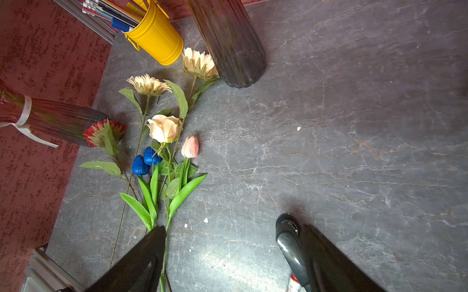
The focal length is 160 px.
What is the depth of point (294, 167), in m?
0.285
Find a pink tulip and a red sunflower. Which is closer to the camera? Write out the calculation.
Pink tulip: pixel (190, 146), depth ≈ 33.7 cm
Red sunflower: pixel (98, 133), depth ≈ 42.0 cm
Depths: 33.7 < 42.0
Answer: pink tulip
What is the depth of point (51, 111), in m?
0.384
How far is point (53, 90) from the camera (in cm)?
51.4
